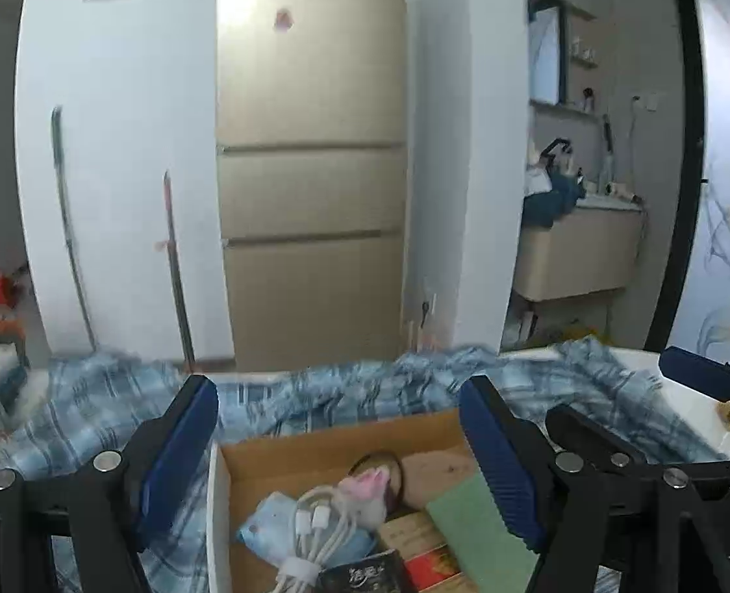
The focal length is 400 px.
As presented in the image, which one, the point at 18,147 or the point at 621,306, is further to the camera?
the point at 621,306

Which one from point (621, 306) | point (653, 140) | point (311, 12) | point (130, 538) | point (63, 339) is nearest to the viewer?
point (130, 538)

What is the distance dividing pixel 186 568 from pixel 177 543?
25 mm

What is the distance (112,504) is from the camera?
0.197 ft

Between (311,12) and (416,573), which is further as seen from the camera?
(311,12)

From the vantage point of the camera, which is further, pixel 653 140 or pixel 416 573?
pixel 653 140

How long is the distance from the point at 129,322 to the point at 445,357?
1.508m

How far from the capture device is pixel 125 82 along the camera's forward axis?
3.747ft

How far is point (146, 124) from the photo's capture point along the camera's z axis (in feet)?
4.043

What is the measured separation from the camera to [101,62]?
1.077 metres

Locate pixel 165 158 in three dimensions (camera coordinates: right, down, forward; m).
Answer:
(-0.746, -0.517, 1.305)

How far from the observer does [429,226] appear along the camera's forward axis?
5.071ft

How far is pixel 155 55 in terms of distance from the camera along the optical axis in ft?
3.738

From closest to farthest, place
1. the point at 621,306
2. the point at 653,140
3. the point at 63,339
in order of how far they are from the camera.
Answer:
the point at 63,339, the point at 653,140, the point at 621,306

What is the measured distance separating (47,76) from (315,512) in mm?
1749

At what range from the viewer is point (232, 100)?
883mm

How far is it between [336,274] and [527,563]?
100.2cm

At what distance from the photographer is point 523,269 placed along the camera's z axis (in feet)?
4.946

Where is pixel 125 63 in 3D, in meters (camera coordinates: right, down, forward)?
(-0.895, -0.873, 1.112)

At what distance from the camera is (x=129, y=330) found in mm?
1502

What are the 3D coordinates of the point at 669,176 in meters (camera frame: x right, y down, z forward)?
(1.541, -0.563, 1.500)

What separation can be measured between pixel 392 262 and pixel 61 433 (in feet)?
3.303

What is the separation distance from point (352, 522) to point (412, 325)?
1.426 m
